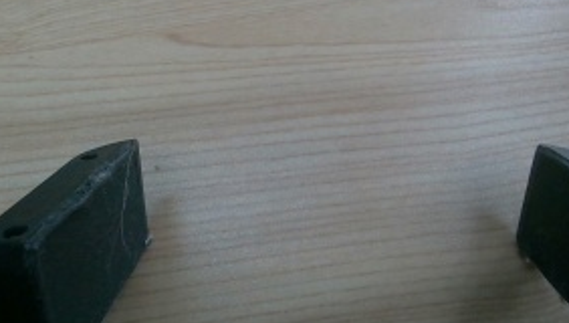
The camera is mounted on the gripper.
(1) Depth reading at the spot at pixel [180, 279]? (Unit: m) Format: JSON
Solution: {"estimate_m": 0.095}
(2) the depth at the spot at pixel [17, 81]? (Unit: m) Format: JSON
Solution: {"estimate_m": 0.118}
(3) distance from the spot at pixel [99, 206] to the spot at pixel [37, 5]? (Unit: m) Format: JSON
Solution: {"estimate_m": 0.093}
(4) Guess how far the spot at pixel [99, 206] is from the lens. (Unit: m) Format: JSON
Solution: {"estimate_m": 0.068}
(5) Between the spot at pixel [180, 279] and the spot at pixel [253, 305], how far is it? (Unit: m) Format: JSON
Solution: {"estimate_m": 0.017}
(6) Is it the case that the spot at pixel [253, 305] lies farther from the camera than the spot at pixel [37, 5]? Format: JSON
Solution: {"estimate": false}
